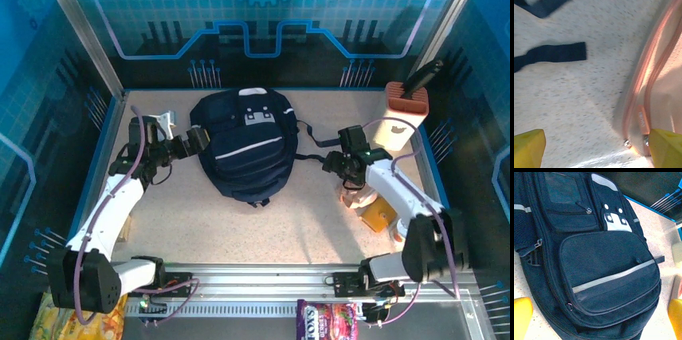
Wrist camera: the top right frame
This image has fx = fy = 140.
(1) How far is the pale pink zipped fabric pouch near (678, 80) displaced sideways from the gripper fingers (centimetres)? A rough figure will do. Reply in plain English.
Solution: 10 cm right, roughly.
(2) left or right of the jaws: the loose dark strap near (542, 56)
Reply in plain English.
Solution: For the loose dark strap near (542, 56), it's left.
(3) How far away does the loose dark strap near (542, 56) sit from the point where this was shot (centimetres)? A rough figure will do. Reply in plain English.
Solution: About 19 cm from the camera.
